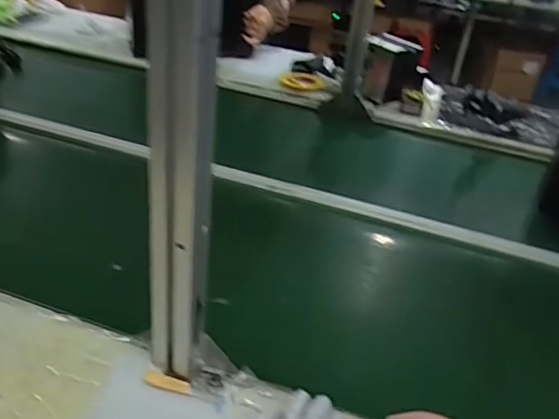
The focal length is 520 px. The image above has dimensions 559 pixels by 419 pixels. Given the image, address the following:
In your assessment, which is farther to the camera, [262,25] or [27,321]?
[262,25]

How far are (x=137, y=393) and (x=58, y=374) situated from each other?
0.085 m

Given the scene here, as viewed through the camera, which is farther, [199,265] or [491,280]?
[491,280]

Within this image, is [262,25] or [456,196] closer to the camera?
[456,196]

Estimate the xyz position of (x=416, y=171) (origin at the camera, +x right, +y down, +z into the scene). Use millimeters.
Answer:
(320, -90, 1220)

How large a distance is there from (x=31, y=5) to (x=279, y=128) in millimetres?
989

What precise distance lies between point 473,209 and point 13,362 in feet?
3.180

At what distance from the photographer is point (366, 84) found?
4.413 feet

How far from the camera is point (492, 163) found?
1148 millimetres

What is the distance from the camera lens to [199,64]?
1.247ft

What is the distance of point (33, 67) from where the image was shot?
1.360 metres

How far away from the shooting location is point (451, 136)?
117.9 centimetres

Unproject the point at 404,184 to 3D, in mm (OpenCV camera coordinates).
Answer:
(295, -58, 1234)

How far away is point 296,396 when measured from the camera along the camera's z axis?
54.2 cm

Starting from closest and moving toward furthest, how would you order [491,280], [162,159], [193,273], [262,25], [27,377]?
1. [162,159]
2. [193,273]
3. [27,377]
4. [491,280]
5. [262,25]

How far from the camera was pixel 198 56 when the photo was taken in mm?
377

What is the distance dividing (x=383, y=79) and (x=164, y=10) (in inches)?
40.63

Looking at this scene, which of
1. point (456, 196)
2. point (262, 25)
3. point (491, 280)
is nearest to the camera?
point (491, 280)

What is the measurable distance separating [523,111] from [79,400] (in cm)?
137.3

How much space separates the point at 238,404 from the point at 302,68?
1.115m

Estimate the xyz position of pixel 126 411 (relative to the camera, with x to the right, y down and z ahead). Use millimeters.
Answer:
(-150, 198, 513)

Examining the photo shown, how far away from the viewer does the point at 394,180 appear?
1.241 meters

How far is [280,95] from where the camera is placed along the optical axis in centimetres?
136.0
